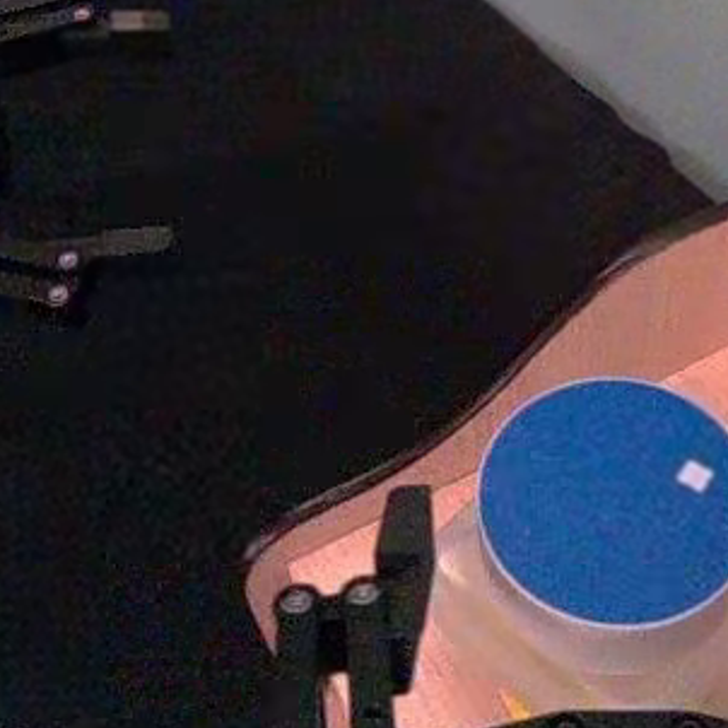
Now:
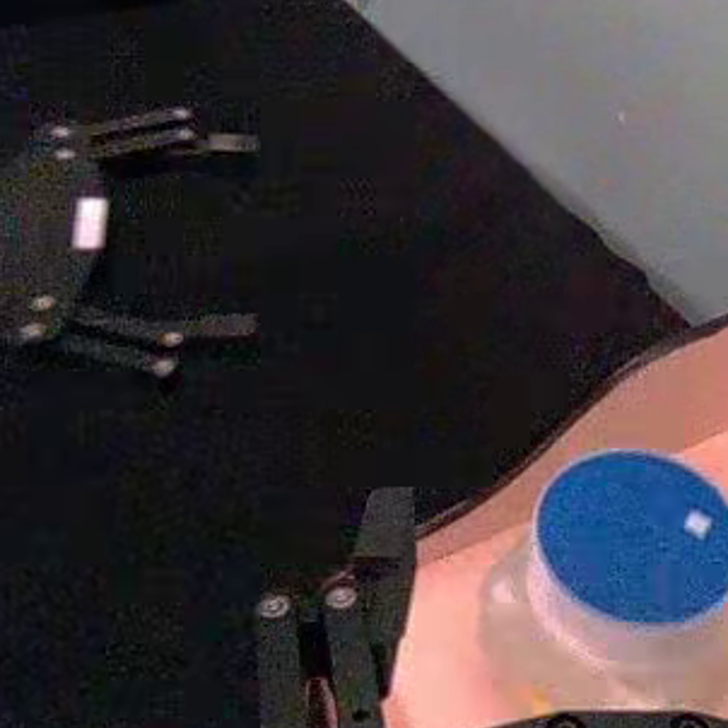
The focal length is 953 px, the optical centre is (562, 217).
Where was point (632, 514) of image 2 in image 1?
[608, 472]
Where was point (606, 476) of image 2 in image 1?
[573, 420]
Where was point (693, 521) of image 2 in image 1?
[689, 474]
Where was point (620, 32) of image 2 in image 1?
out of view
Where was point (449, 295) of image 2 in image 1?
[442, 185]
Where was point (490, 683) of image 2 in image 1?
[451, 666]
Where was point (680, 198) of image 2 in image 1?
[700, 59]
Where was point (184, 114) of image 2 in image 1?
out of view
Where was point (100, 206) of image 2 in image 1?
out of view
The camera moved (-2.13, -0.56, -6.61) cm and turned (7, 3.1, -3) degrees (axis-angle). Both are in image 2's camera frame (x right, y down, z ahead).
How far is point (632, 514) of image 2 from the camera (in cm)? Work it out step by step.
Same point in image 1: (608, 472)
Lens distortion: small
Corrected for the turn = (608, 472) rotated by (-7, -3.1, 3) degrees = (540, 602)
Parallax in x = 540 - 632 = -92 px
Pixels from centre = 540 - 562 = -22 px
Depth = (focal length * move right - pixels from centre * move ahead) / parallax = (953 * (-2.13) - (-22) * (-6.61)) / (-92) = (-2029.89 - 145.42) / (-92) = -2175.31 / (-92) = 23.6 cm
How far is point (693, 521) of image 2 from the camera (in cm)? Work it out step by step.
Same point in image 1: (689, 474)
Lens distortion: small
Corrected for the turn = (689, 474) rotated by (-7, -3.1, 3) degrees = (624, 607)
Parallax in y = 607 - 521 = 86 px
Pixels from centre = 607 - 217 = 390 px
Depth = (focal length * move down - pixels from centre * move ahead) / parallax = (953 * (-0.56) - 390 * (-6.61)) / 86 = (-533.68 - (-2577.9)) / 86 = 2044.22 / 86 = 23.8 cm
